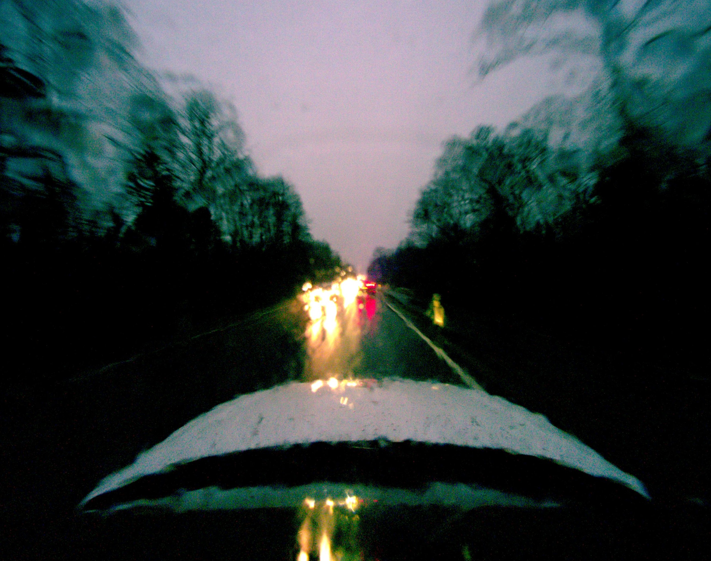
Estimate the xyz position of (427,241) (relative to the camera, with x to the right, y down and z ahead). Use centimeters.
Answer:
(830, -464, 3308)

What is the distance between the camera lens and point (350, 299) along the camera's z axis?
23.8 m

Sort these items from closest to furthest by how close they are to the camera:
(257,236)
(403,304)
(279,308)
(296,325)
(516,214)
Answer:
1. (296,325)
2. (279,308)
3. (403,304)
4. (516,214)
5. (257,236)

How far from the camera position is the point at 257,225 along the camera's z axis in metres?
32.3

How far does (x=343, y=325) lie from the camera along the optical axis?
9092 mm

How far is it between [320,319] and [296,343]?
3931 mm

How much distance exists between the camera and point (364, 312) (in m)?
23.7

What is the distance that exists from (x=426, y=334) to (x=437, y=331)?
4.22ft

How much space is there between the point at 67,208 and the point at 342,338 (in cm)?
1464

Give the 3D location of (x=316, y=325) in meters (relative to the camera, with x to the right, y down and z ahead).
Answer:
(-1.55, 1.61, 9.39)

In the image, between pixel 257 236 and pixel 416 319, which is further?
pixel 257 236

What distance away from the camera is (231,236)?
35.4 meters

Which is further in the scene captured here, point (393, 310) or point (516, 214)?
point (516, 214)

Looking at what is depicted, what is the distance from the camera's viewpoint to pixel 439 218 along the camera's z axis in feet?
71.0

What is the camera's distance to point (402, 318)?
1089cm

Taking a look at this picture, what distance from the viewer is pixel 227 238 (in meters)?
28.5

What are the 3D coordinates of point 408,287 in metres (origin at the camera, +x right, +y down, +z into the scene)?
(10.44, 1.79, 58.30)

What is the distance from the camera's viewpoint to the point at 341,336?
715 centimetres

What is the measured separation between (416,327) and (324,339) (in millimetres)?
3081

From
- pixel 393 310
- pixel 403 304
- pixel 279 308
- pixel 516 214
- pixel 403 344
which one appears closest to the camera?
pixel 403 344

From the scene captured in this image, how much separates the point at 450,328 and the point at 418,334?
5.94 feet

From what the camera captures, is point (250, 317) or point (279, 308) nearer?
point (250, 317)

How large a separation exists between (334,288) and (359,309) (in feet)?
9.76
